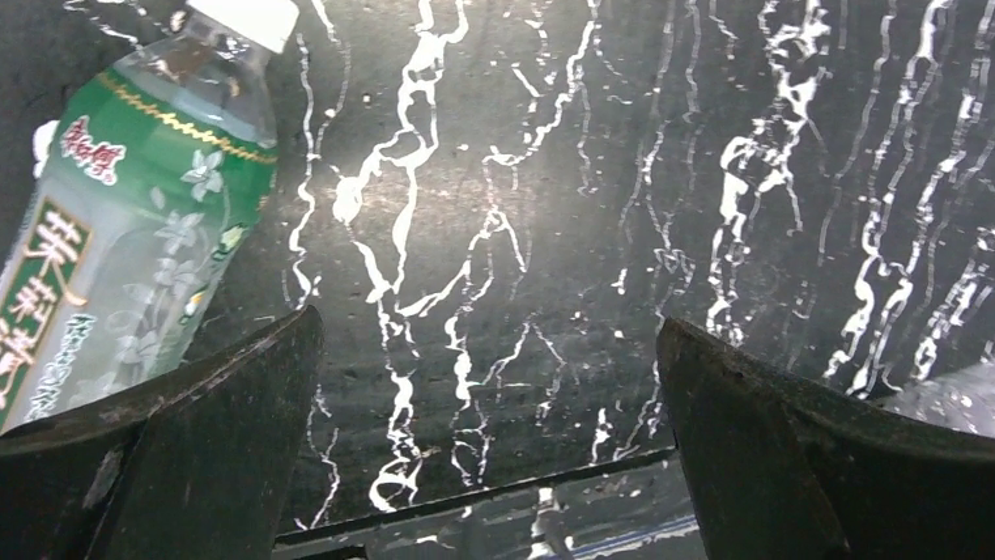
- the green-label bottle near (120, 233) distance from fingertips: 11 centimeters
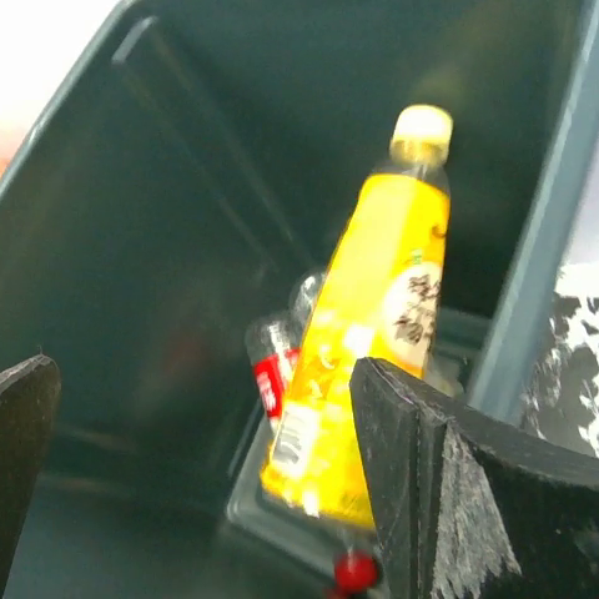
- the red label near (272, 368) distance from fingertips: 32 centimeters
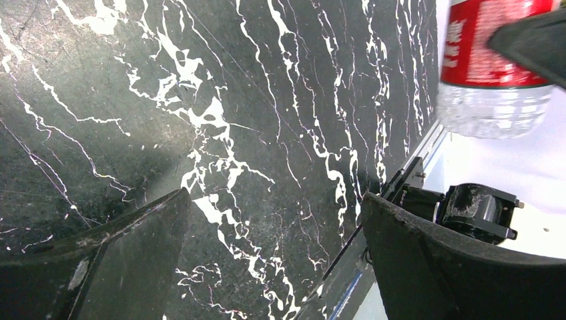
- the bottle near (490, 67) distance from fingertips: 16 centimeters
